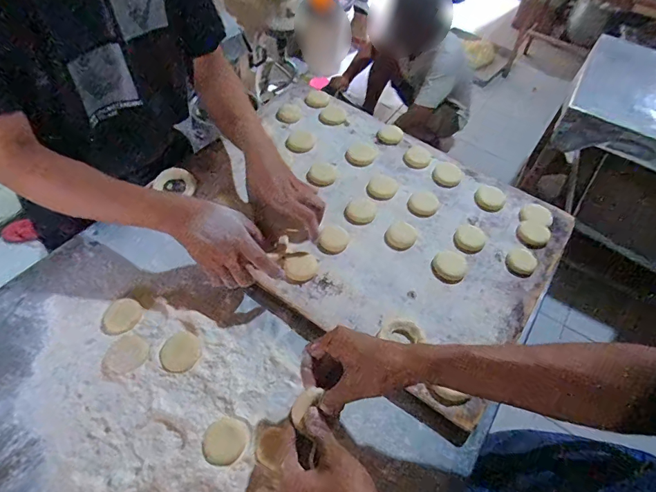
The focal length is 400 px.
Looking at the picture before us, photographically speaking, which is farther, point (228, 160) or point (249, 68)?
point (249, 68)

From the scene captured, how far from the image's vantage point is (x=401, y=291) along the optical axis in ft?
1.865

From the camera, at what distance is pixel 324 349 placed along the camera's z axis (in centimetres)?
43.4

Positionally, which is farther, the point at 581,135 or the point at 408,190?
the point at 581,135

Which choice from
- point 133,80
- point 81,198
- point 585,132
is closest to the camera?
point 81,198

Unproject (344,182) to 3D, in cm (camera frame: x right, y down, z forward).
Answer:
(2.8, -10.9, 68.2)

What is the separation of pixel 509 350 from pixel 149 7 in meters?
0.648

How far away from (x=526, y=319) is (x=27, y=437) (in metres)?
0.638

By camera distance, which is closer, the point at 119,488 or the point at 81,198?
the point at 119,488

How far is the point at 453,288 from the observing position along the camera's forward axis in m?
0.579

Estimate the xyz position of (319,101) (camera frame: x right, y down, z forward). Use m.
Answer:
(-0.018, -0.289, 0.803)

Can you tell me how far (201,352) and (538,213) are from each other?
0.568 meters

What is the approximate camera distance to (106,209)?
0.525 m

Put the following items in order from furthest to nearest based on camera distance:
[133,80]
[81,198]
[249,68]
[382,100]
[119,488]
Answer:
[382,100]
[249,68]
[133,80]
[81,198]
[119,488]

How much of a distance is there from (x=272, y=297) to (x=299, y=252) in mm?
76

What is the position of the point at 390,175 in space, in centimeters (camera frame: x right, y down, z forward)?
(10.9, -12.4, 70.0)

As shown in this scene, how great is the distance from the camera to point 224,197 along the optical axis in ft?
2.179

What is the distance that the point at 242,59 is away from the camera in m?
1.929

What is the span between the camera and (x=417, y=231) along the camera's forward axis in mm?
628

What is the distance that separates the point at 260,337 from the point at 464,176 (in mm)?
447

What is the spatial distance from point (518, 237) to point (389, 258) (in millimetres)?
217

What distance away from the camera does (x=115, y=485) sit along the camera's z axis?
0.429 meters

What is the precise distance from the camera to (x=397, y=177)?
2.288ft
